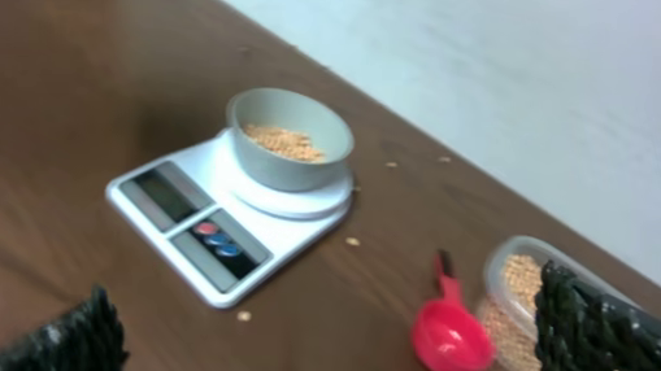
The scale near (203, 222) is positioned to the gripper's left.
Projected onto the approach axis, the distance from the fingertips to the scale near (203, 222) comes to 24 cm.
The remaining forward travel before the fingers are even with the bowl near (288, 136) is 35 cm.
To grasp the bowl near (288, 136), the jaws have to slide left.
